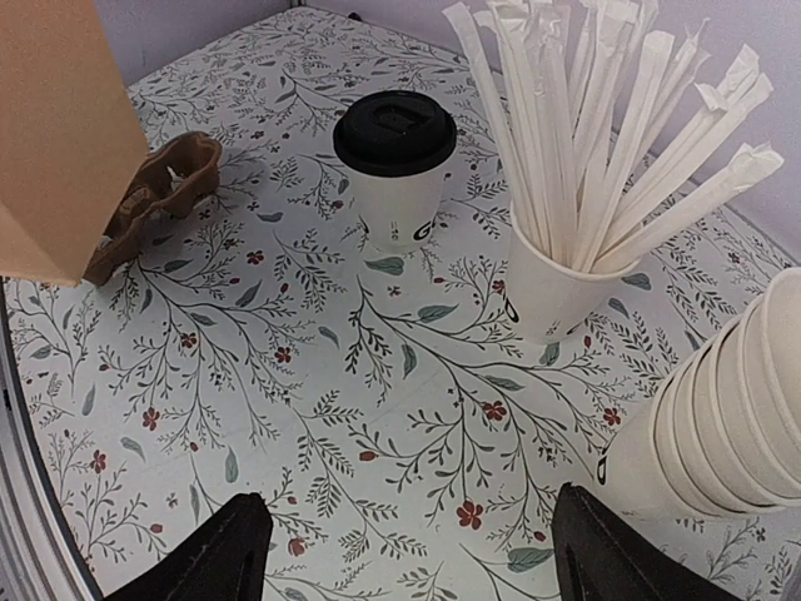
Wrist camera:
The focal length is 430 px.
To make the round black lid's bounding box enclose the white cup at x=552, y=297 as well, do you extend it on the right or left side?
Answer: right
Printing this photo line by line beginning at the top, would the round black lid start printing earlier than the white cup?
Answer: yes
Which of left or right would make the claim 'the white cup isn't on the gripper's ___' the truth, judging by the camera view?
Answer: left
